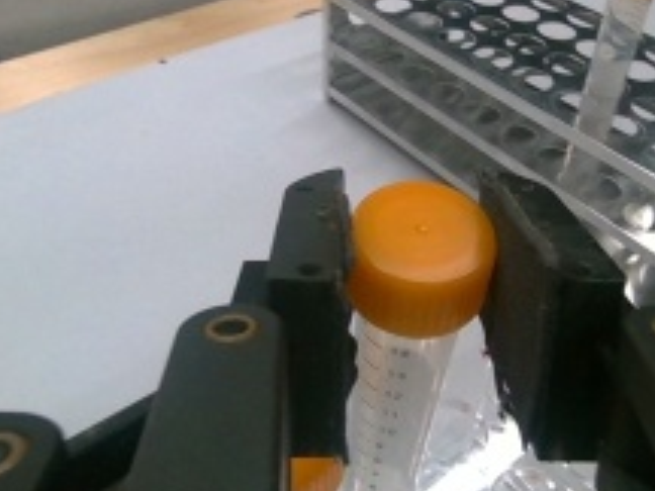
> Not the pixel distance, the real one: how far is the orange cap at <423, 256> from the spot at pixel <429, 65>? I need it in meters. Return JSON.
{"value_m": 0.248}
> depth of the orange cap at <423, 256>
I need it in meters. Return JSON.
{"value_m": 0.097}
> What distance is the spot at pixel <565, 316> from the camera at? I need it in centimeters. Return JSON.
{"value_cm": 7.7}
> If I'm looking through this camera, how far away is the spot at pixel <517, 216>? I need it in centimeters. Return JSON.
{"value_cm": 9.2}
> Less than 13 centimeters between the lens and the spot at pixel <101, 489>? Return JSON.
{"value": true}
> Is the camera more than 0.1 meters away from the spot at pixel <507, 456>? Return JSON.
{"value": true}
